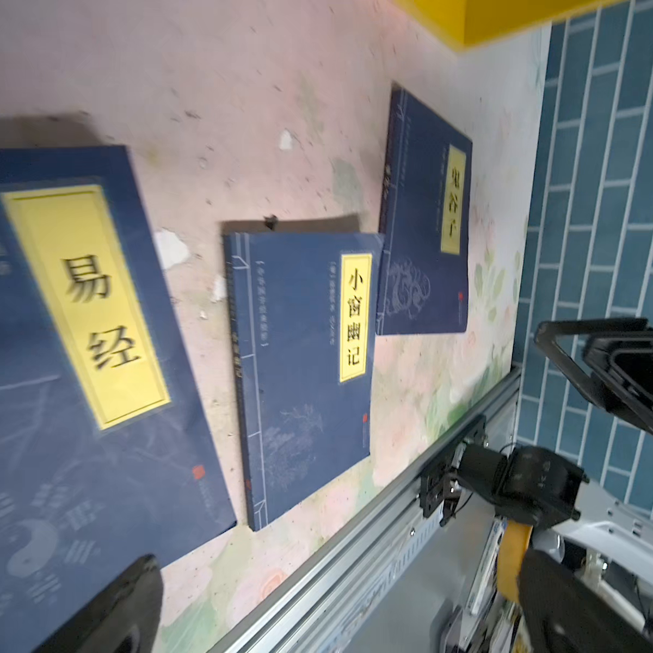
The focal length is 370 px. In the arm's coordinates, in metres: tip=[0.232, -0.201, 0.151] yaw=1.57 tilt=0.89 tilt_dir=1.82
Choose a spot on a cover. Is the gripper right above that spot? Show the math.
Cover: at (24, 463)
Where the gripper would land: (141, 419)
Error right in the picture: about -0.042 m
Error up in the picture: about -0.003 m
Picture right, in the arm's axes = (cos(yaw), sin(yaw)) = (cos(1.57), sin(1.57)) = (0.001, 1.000)
Picture up, in the arm's axes = (-sin(yaw), cos(yaw)) = (-1.000, 0.001)
Move = error right * picture right + error up * picture up = -0.042 * (0.001, 1.000) + (-0.003) * (-1.000, 0.001) = (0.003, -0.042) m
Target = tip + move = (0.232, -0.201) + (0.003, -0.042) = (0.235, -0.243) m
Distance to move = sqrt(0.003^2 + (-0.042)^2) = 0.042 m
Lined up (within 0.02 m)? 0.042 >= 0.02, so no
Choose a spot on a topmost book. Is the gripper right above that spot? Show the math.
Topmost book: at (424, 223)
Where the gripper would land: (141, 419)
Error right in the picture: about 0.259 m
Error up in the picture: about 0.087 m
Picture right, in the arm's axes = (cos(yaw), sin(yaw)) = (cos(1.57), sin(1.57)) = (0.001, 1.000)
Picture up, in the arm's axes = (-sin(yaw), cos(yaw)) = (-1.000, 0.001)
Move = error right * picture right + error up * picture up = 0.259 * (0.001, 1.000) + 0.087 * (-1.000, 0.001) = (-0.087, 0.259) m
Target = tip + move = (0.232, -0.201) + (-0.087, 0.259) = (0.145, 0.058) m
Distance to move = sqrt((-0.087)^2 + 0.259^2) = 0.273 m
Lined up (within 0.02 m)? 0.273 >= 0.02, so no
